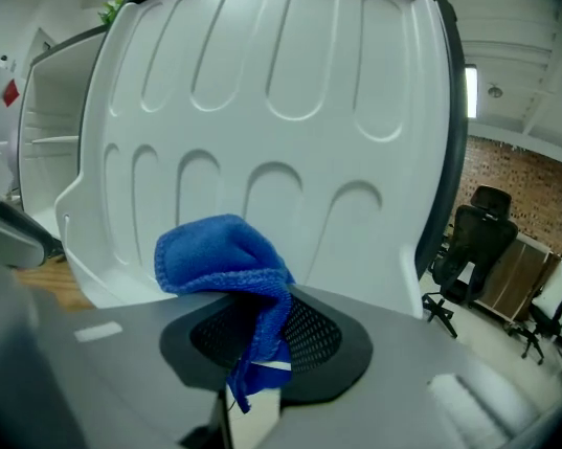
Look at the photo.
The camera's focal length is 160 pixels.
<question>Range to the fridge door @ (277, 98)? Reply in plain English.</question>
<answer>The fridge door @ (277, 98) sits about 8.5 centimetres away.</answer>
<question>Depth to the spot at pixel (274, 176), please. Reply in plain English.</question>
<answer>The camera is 10.4 centimetres from the spot at pixel (274, 176).</answer>
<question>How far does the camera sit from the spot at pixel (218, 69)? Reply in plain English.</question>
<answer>The depth is 7.9 centimetres.</answer>
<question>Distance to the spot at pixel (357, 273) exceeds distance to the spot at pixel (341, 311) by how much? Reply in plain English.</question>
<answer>Estimated 5.6 centimetres.</answer>
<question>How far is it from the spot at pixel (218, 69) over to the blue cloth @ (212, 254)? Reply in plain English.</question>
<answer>Straight line: 13.3 centimetres.</answer>
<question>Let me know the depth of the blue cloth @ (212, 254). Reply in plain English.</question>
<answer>Close to 9.1 centimetres.</answer>
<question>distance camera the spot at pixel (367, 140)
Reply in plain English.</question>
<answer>The camera is 8.9 centimetres from the spot at pixel (367, 140).</answer>
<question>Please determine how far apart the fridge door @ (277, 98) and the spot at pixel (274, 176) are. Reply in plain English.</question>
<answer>I'd say 5.3 centimetres.</answer>
